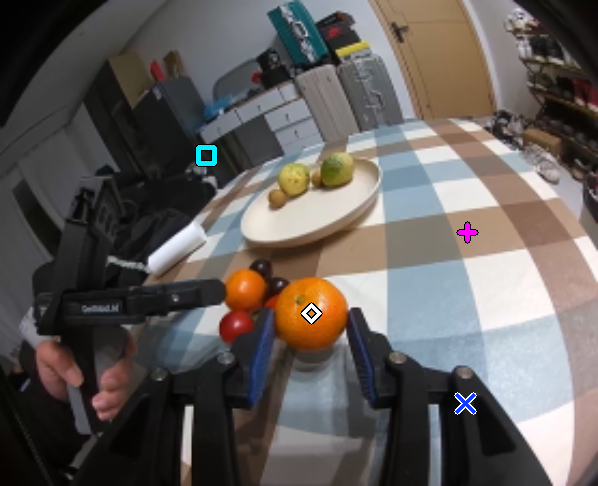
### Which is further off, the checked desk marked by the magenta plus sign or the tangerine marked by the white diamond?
the checked desk

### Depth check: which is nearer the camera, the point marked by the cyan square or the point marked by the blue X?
the point marked by the blue X

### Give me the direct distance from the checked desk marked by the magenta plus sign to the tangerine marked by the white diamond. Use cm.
around 15.8 centimetres

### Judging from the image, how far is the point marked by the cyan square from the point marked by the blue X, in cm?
around 235.3 centimetres

